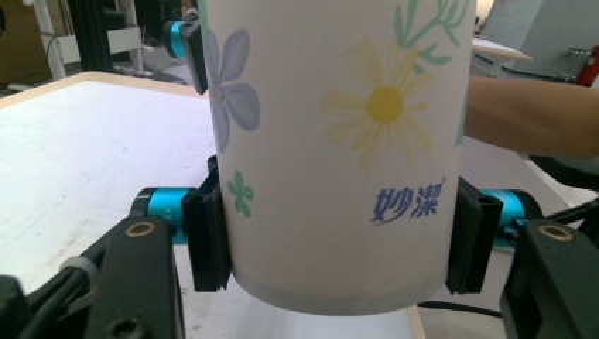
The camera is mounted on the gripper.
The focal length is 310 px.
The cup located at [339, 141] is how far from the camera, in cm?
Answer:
approximately 4.8cm
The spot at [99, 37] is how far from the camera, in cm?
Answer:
approximately 115.5cm
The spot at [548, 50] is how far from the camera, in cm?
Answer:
approximately 462.4cm
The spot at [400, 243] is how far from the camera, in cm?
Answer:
approximately 5.4cm
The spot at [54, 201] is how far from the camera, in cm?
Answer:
approximately 27.0cm
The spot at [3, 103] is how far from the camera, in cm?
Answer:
approximately 41.2cm
